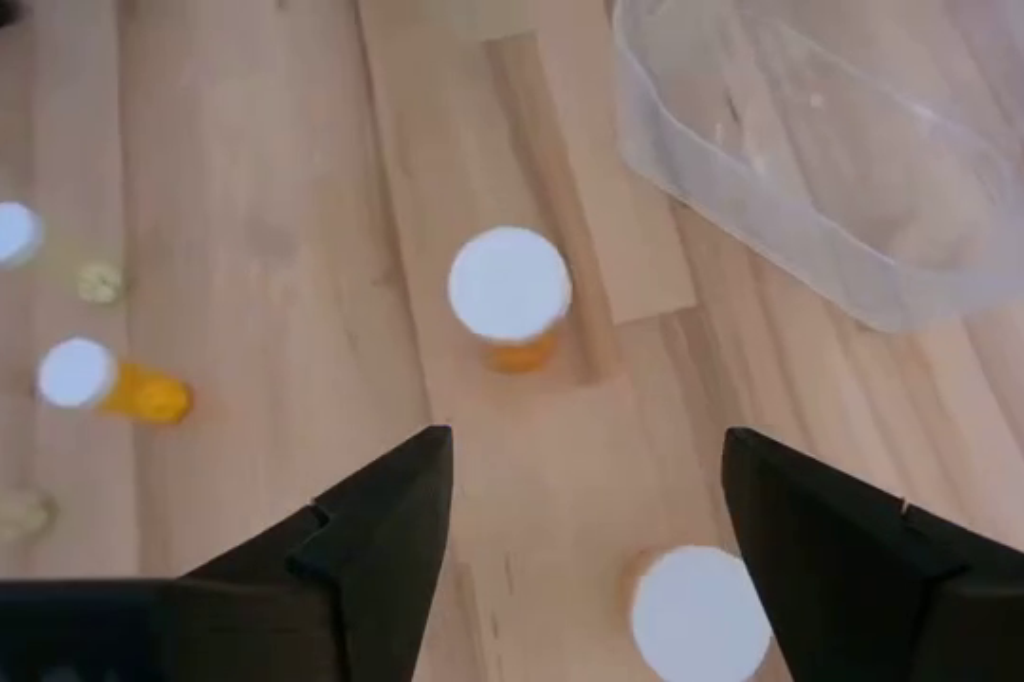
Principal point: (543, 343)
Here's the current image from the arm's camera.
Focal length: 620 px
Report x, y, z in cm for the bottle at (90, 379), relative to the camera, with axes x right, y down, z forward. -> (-16.9, 1.2, 22.9)
